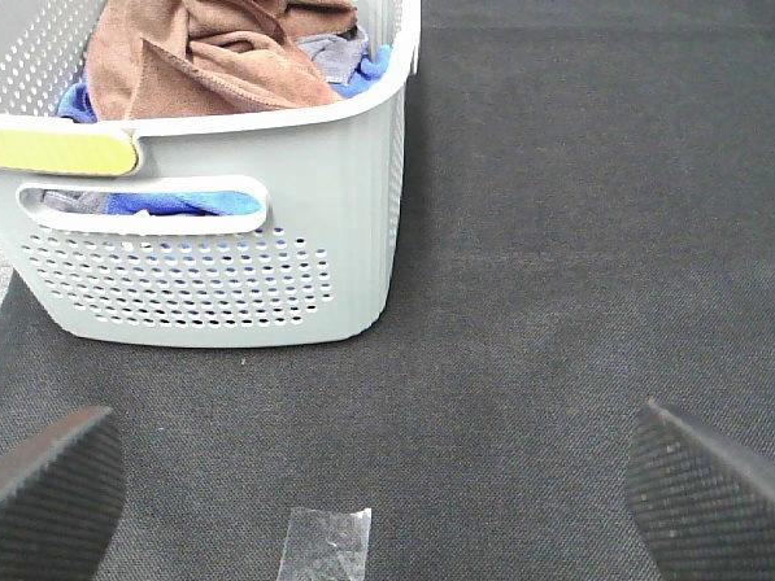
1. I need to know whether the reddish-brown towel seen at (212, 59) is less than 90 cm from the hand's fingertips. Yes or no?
Yes
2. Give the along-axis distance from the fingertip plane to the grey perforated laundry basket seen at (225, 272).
230 mm
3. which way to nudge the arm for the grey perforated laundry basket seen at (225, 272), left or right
Left
